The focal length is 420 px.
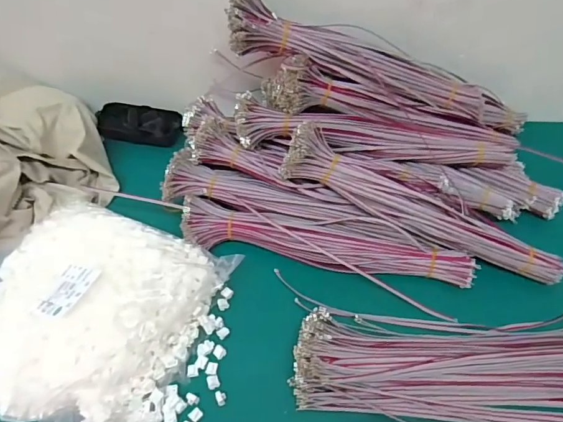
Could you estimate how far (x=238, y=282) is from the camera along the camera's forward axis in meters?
0.433

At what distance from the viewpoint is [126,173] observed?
53.7 centimetres

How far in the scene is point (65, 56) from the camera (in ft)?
1.769

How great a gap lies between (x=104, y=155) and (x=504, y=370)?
483mm

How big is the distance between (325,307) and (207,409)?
5.26 inches

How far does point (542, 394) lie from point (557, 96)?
36.6 centimetres

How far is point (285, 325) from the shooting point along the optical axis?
15.96 inches

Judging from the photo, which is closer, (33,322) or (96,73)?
(33,322)

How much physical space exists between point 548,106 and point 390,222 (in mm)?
298

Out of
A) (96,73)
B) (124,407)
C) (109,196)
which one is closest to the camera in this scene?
(124,407)

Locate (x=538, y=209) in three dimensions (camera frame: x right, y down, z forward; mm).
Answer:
(279, -1, 446)

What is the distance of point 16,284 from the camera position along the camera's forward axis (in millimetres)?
401

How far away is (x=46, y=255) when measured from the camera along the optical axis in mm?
410

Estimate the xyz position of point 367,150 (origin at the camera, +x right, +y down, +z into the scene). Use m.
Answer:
(0.091, -0.063, 0.439)

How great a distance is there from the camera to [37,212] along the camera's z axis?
469mm

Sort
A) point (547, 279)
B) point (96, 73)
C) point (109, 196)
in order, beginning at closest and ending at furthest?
point (547, 279) → point (109, 196) → point (96, 73)

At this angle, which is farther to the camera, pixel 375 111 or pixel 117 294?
pixel 375 111

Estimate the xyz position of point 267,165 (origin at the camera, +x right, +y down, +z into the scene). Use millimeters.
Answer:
(-13, -47, 435)

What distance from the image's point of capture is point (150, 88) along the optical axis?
617 mm

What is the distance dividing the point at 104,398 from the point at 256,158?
247mm

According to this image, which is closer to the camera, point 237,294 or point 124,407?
point 124,407

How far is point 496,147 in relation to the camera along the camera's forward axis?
0.442m

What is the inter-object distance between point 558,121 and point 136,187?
54.8 centimetres
